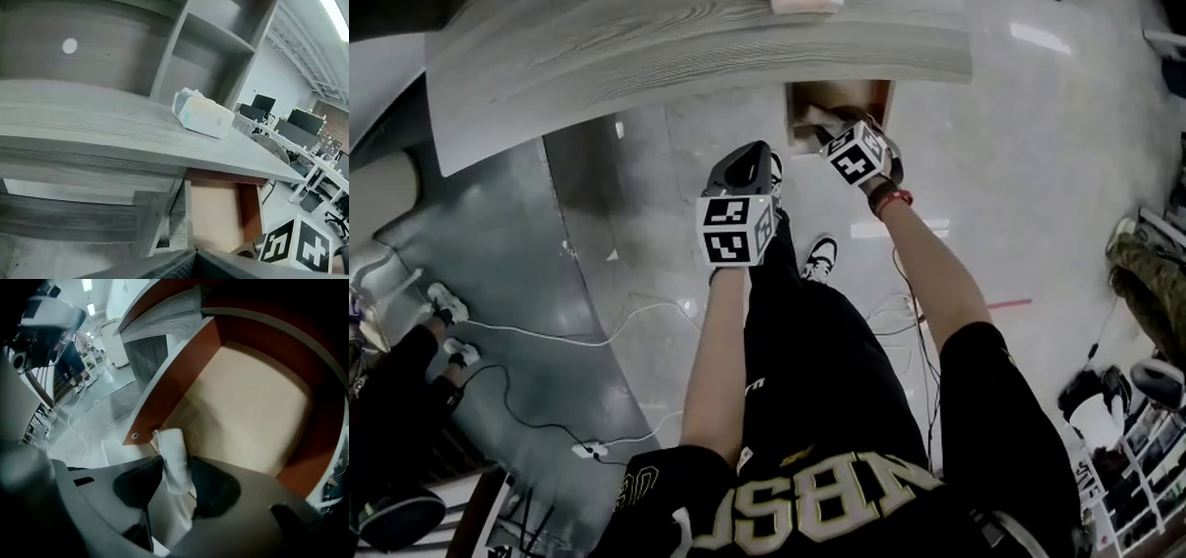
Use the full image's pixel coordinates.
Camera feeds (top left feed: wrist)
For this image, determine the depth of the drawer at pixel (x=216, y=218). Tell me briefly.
I'd say 26.4 cm.

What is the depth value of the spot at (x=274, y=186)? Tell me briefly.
115.5 cm.

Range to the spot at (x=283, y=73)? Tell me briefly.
Around 307.0 cm.

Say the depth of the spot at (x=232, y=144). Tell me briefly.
Looks like 27.1 cm.

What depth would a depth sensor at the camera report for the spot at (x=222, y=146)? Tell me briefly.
Roughly 23.0 cm from the viewpoint.

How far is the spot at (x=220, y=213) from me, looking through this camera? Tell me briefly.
That's 27.3 cm.

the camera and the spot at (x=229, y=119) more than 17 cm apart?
Yep.

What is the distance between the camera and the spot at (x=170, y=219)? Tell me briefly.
Looks like 23.2 cm.

